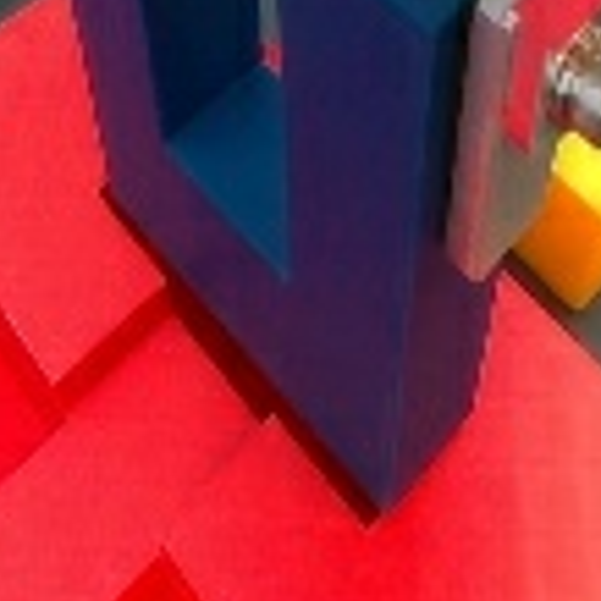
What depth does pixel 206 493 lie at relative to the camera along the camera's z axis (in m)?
0.194

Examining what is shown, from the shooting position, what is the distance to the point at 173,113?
0.194 meters

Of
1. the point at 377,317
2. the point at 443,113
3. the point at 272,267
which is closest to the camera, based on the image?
the point at 443,113

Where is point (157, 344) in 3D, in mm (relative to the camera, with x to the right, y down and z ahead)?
(-36, 9, 224)

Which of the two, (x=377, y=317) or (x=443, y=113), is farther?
(x=377, y=317)

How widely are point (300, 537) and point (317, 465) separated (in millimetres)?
16

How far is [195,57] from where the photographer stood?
0.191 metres

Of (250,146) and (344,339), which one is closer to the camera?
(344,339)

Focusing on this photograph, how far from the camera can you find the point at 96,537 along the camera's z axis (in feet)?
0.658

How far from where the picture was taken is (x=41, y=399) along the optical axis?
0.235 m

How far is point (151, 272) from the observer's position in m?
0.223

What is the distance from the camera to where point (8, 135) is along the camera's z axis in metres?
0.247

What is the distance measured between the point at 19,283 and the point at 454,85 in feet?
0.457

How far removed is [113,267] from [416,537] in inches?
3.68

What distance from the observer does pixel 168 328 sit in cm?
22.7

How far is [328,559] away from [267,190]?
6.1cm

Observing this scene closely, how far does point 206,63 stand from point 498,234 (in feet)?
0.288

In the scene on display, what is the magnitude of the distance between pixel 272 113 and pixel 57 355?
6.9 centimetres

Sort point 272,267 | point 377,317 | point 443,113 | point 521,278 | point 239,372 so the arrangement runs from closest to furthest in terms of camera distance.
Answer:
point 443,113, point 377,317, point 272,267, point 239,372, point 521,278

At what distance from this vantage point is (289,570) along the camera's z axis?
0.608 ft

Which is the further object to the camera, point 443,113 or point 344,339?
point 344,339

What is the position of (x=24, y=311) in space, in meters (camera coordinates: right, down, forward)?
(-0.068, 0.002, 0.219)

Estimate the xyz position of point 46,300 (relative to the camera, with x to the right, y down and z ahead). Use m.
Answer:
(-0.063, 0.000, 0.220)
